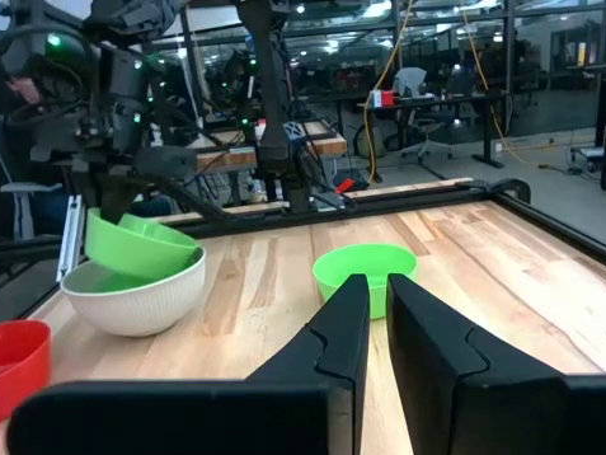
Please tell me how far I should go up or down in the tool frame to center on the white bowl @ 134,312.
0.172 m down

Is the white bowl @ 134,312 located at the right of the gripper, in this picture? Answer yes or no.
no

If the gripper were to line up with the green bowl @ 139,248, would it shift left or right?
left

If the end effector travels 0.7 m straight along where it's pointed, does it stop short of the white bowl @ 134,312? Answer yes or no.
no

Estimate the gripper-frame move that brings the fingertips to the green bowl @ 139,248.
0.237 m left, 0.118 m down and 0.312 m forward

